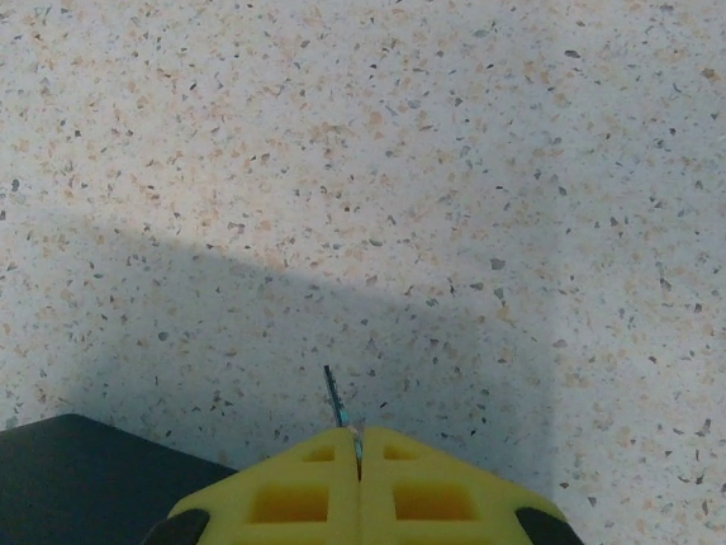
A straight line from pixel 385,260 to the key @ 333,399 would be 4.6 centimeters long.
The depth of the key @ 333,399 is 15.0 centimeters.
Of pixel 722,425 and the box @ 47,469, the one with the larger depth is pixel 722,425.
From where the picture was taken, pixel 585,273 is about 14.8 centimeters away.
